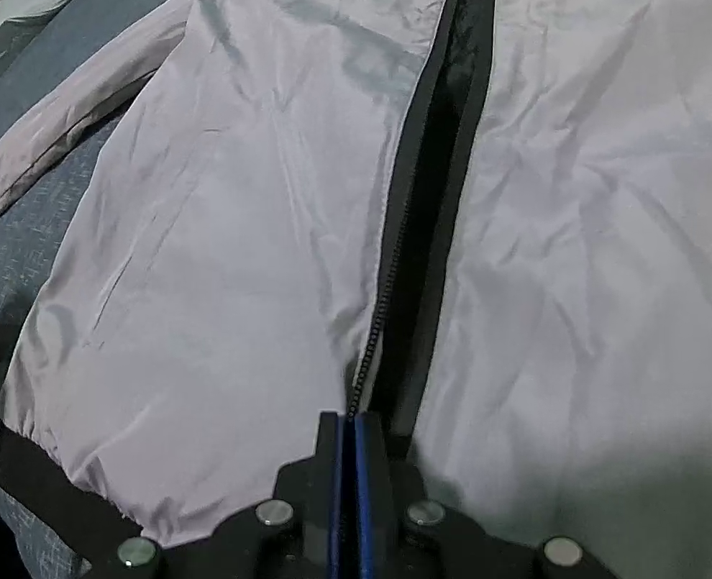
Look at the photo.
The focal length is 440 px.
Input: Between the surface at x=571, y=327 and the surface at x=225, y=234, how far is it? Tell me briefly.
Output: Between the surface at x=225, y=234 and the surface at x=571, y=327, the distance is 15.8 centimetres.
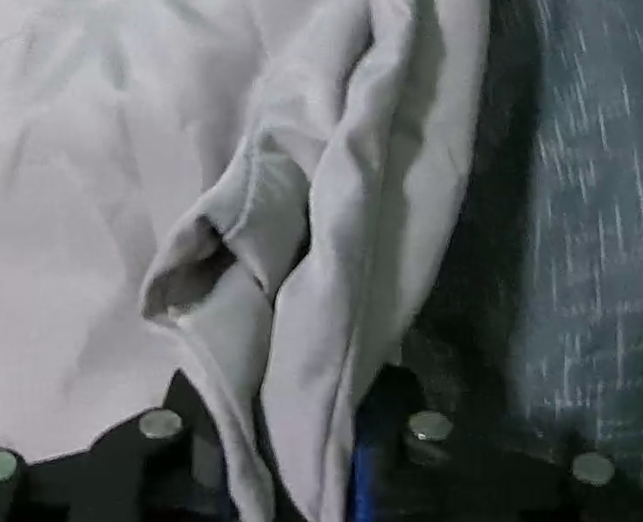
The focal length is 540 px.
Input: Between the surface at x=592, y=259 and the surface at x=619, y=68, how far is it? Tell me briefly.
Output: Between the surface at x=619, y=68 and the surface at x=592, y=259, the distance is 6.0 centimetres.
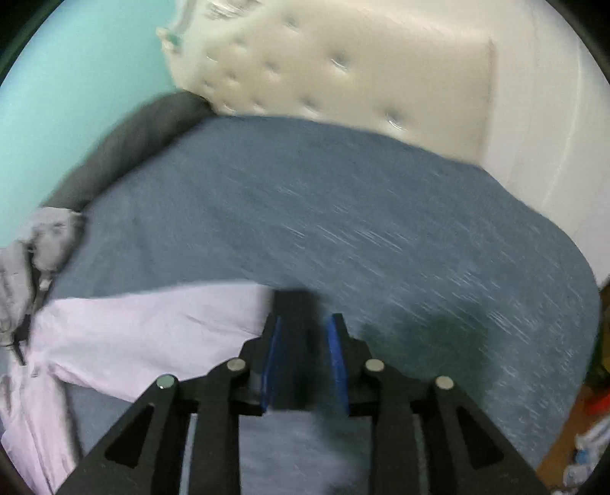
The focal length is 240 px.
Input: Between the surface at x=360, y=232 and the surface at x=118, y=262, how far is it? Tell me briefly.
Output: Between the surface at x=118, y=262 and the surface at x=360, y=232, the distance is 46.1 centimetres.
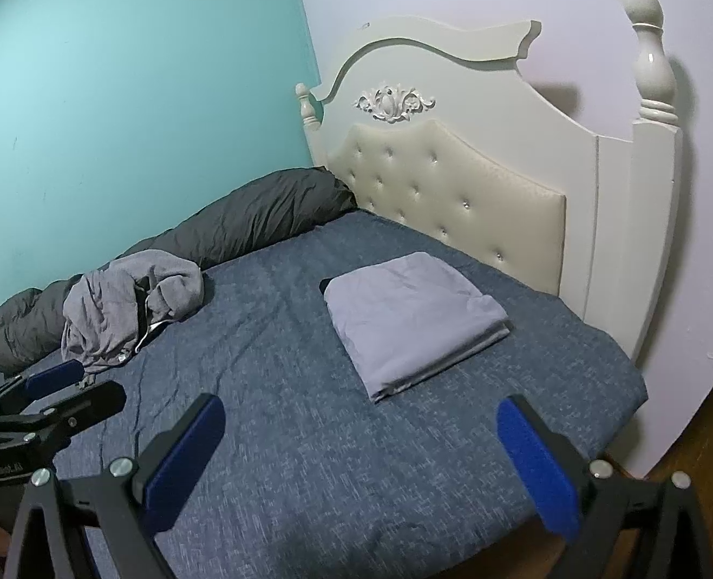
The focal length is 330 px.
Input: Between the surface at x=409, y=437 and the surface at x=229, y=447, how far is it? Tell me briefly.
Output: Between the surface at x=229, y=447 and the surface at x=409, y=437, the distance is 29.3 centimetres.
